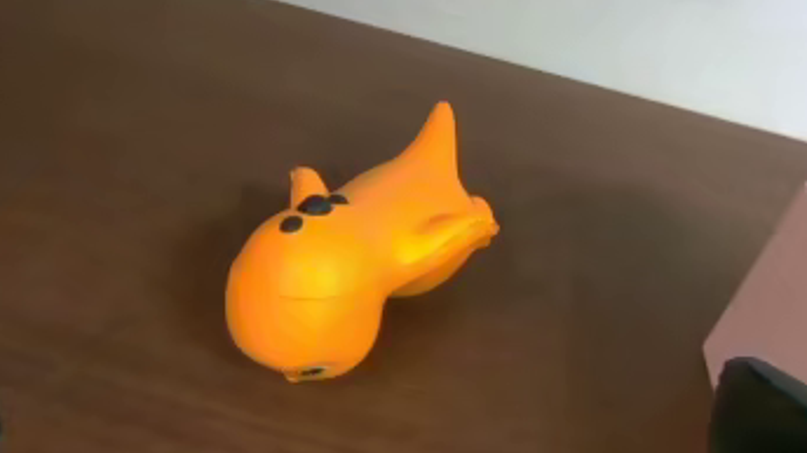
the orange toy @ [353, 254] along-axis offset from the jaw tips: 169 mm
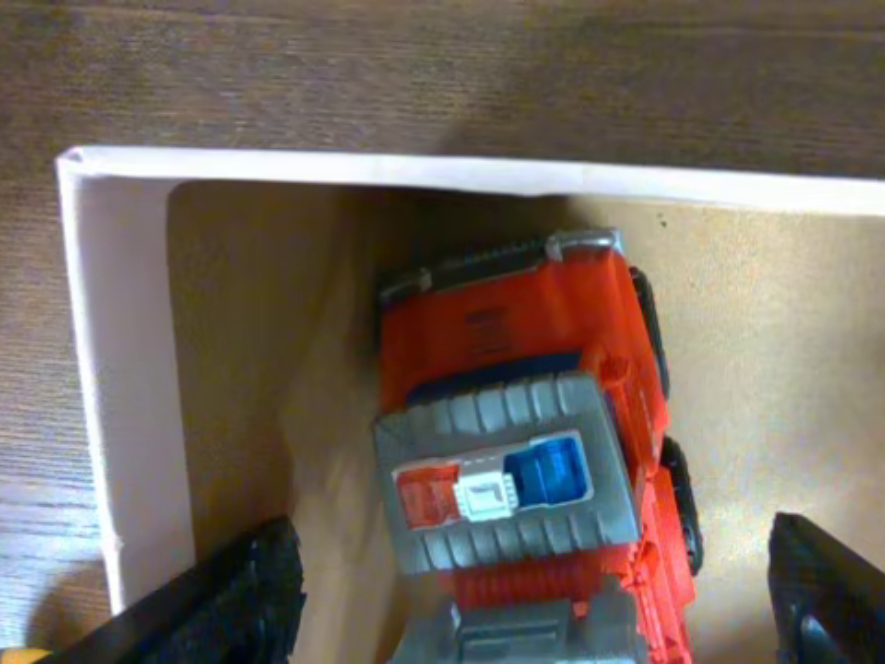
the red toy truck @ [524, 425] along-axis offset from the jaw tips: 8 mm
